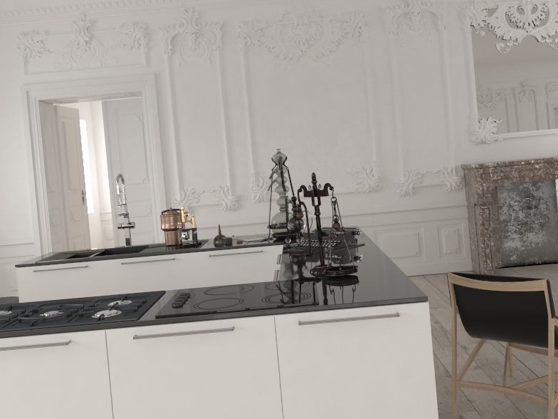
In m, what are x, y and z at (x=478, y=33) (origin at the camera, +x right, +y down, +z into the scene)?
(2.31, -2.03, 7.11)

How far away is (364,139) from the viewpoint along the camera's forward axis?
23.8 feet

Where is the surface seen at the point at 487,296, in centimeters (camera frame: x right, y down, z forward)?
(108, 44, 325)

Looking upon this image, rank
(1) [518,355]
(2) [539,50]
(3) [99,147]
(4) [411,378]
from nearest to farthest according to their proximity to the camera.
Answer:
(4) [411,378]
(1) [518,355]
(2) [539,50]
(3) [99,147]

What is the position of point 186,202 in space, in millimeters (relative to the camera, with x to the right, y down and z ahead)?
(-1068, -90, 7328)

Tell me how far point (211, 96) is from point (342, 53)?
1.60 m

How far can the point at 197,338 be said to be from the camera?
2.38 metres

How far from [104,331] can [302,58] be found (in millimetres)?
5359

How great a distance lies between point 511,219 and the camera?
24.2 feet

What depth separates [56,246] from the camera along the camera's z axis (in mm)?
7697

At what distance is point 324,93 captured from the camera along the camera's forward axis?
7.22m

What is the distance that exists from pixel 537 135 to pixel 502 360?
12.4 ft

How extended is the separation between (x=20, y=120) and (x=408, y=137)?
4.51 metres

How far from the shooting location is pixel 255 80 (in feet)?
23.7

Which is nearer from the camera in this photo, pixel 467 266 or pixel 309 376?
pixel 309 376

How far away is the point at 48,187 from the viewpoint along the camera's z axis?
297 inches

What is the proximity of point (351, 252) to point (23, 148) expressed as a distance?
5.13 m

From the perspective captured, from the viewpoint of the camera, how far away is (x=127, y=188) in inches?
312

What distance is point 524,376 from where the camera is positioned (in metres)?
3.90

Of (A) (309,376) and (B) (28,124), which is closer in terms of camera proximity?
(A) (309,376)

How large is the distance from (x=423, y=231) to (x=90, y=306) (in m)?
5.19

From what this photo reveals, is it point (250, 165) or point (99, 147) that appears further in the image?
point (99, 147)

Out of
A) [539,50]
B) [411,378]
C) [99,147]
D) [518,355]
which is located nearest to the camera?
[411,378]
